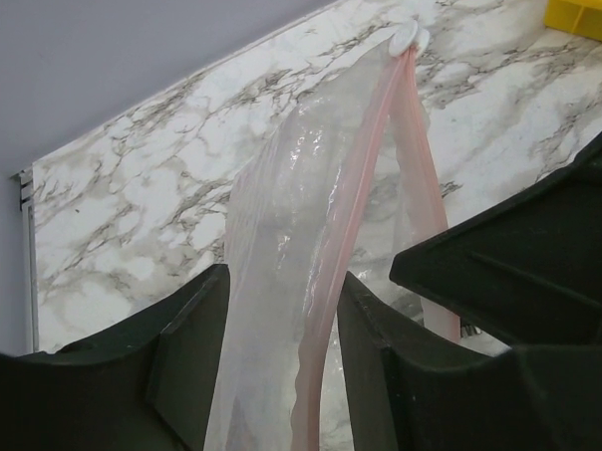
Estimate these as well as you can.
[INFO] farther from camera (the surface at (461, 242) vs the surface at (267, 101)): surface at (267, 101)
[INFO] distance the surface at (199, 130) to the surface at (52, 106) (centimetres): 22.8
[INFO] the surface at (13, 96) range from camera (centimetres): 53.0
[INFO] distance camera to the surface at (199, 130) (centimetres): 54.3
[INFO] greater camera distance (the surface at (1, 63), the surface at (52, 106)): surface at (52, 106)
